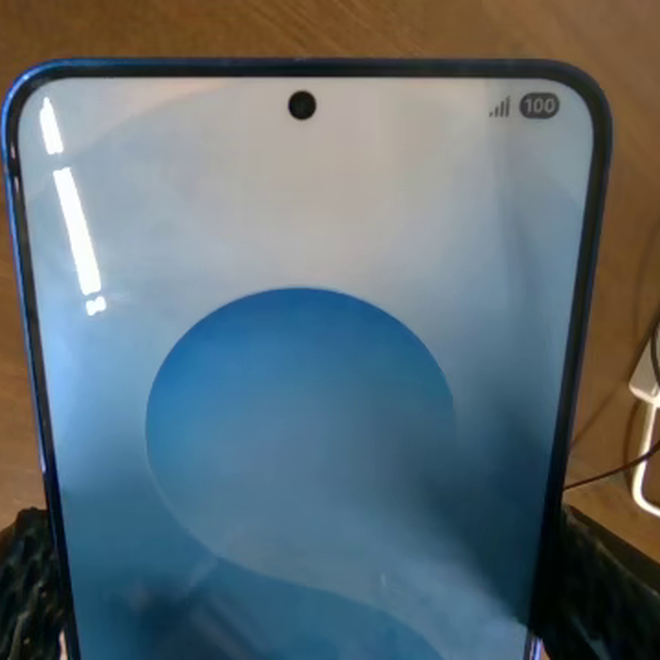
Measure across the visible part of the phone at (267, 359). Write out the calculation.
Physical span: about 7.4 cm
Endpoints: (30, 359), (580, 359)
Span in pixels = 580 - 30 = 550 px
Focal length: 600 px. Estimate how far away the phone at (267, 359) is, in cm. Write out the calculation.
Distance from the camera = focal length * physical span / span in pixels = 600 * 7.4 / 550 = 8.1 cm
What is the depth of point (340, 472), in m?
0.084
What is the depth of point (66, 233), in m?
0.075
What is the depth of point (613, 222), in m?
0.498
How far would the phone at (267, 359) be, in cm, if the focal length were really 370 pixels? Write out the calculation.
Distance from the camera = focal length * physical span / span in pixels = 370 * 7.4 / 550 = 5.0 cm
